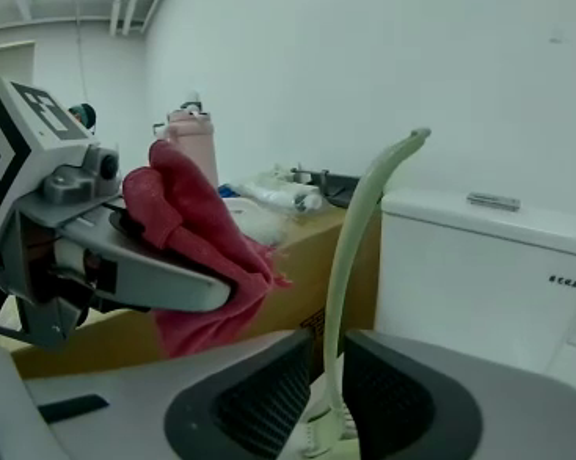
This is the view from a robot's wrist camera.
Depth to point (253, 171), please.
Options: 118.2 cm | 241.9 cm

118.2 cm

What distance separates point (481, 21) from the camera?
Options: 66.9 cm | 30.4 cm | 99.4 cm | 45.1 cm

30.4 cm

Estimate how far from the lens point (273, 427) is.
Options: 13.4 cm | 23.7 cm | 4.2 cm | 7.5 cm

7.5 cm

